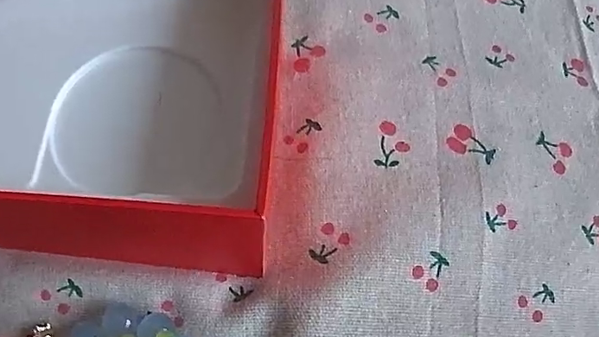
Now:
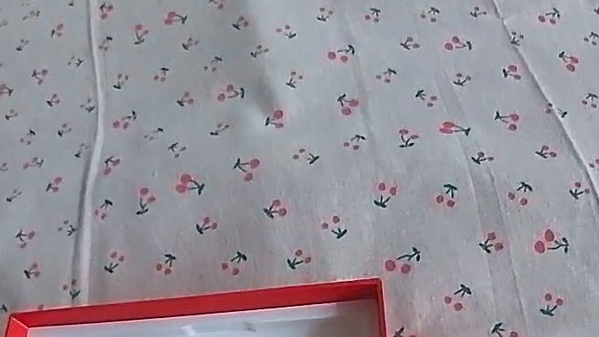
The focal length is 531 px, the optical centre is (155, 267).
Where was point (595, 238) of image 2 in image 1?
[559, 13]
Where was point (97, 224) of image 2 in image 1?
out of view
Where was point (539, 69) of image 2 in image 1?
out of view
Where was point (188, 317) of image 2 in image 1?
out of view
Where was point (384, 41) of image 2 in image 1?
out of view
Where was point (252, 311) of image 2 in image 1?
out of view
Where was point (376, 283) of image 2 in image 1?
out of view
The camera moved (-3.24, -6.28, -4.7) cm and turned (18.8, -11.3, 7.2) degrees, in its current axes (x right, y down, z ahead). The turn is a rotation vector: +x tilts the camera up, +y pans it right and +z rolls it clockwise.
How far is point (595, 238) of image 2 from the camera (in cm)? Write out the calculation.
Same point in image 1: (559, 13)
Lens distortion: too large to triangulate
Depth ≈ 19.3 cm
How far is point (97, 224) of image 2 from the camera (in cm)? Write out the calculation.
Same point in image 1: out of view, so can't triangulate
Depth ≈ 33.2 cm
